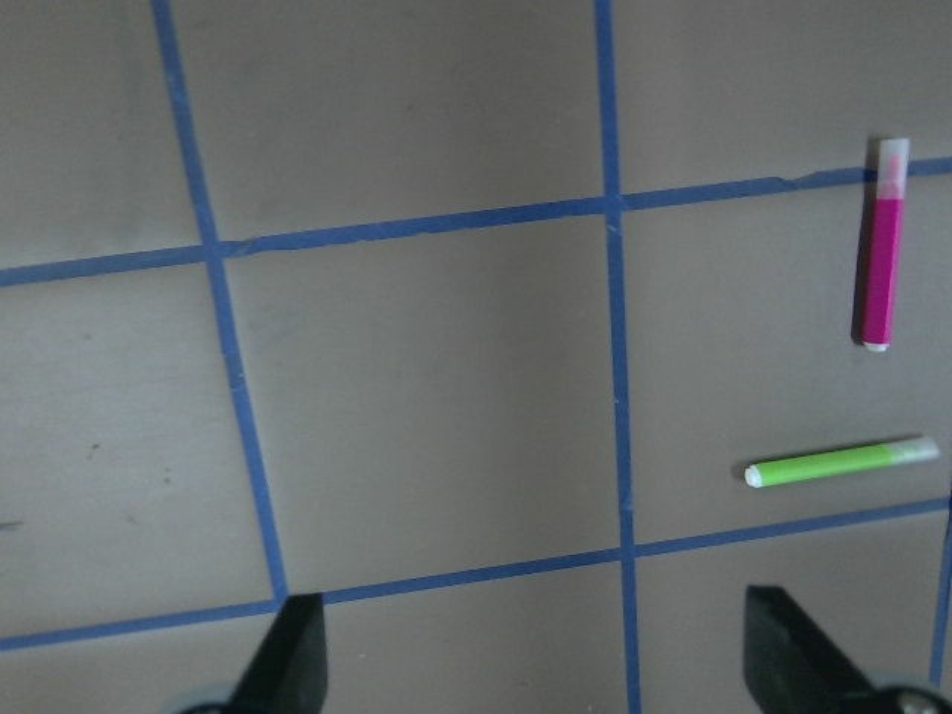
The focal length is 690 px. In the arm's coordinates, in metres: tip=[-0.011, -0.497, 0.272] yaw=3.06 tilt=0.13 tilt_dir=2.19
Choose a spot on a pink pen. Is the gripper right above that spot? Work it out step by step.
Pink pen: at (894, 149)
Where the gripper would land: (461, 357)
Error right in the image ≈ 0.263 m
Error up in the image ≈ 0.120 m
Image right, in the arm's axes = (cos(yaw), sin(yaw)) = (cos(3.06), sin(3.06)) = (-0.997, 0.082)
Image up, in the arm's axes = (-sin(yaw), cos(yaw)) = (-0.082, -0.997)
Move = error right × image right + error up × image up = 0.263 × (-0.997, 0.082) + 0.120 × (-0.082, -0.997) = (-0.272, -0.098) m
Goal = tip + move = (-0.011, -0.497) + (-0.272, -0.098) = (-0.283, -0.595) m
Distance to move = √((-0.272)² + (-0.098)²) = 0.289 m
Lined up (within 0.02 m)? 0.289 ≥ 0.02, so no
